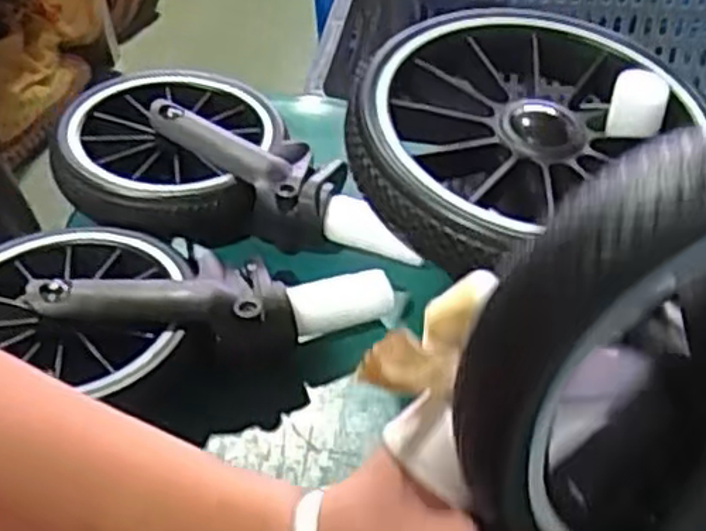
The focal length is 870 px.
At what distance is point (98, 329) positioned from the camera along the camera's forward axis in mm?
511

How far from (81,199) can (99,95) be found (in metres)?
0.09

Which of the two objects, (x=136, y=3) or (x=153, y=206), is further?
(x=136, y=3)

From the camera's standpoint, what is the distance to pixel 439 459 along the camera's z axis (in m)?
0.31

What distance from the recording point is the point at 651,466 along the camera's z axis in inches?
11.32

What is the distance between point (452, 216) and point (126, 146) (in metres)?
0.28

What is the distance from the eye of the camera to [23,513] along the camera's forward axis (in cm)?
31.7

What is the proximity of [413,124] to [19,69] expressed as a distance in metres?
1.38

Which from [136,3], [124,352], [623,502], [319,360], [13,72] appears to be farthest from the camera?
[136,3]

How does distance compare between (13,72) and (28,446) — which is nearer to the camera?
(28,446)

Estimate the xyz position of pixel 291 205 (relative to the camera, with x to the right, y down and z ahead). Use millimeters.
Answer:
(-41, -40, 587)

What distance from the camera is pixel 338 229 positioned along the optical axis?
58.3cm

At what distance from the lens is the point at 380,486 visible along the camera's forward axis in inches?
12.41

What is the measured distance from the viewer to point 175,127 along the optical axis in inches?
24.30

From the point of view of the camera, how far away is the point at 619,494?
0.967ft

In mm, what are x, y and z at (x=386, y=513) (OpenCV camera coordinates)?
(12, 87, 308)

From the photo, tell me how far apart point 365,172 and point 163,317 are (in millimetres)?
146

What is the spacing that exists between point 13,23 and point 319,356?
1387mm

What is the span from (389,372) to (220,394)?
9.51 inches

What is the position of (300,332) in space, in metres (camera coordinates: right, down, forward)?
(-0.033, 0.042, 0.547)

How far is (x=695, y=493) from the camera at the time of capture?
288 mm

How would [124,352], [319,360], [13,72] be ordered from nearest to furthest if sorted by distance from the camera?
[124,352] → [319,360] → [13,72]

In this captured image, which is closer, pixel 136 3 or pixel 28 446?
pixel 28 446
